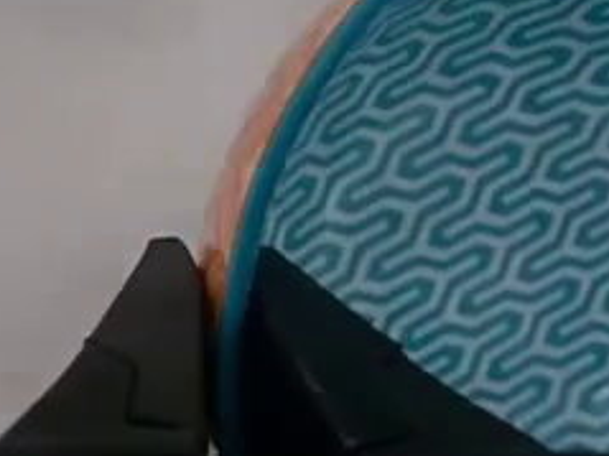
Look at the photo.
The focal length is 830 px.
What's the distance between the point at [487, 6] and the point at [465, 54]? In millimetres, please. -> 8 mm
For this image, determine the depth of the point at [521, 82]. In millimetres, please. -> 137 mm
How far does the camera sit from the point at [564, 115]? In millimetres, please. -> 141 mm
For this image, determine the depth of the point at [487, 6]. In millimetres, please. -> 130 mm
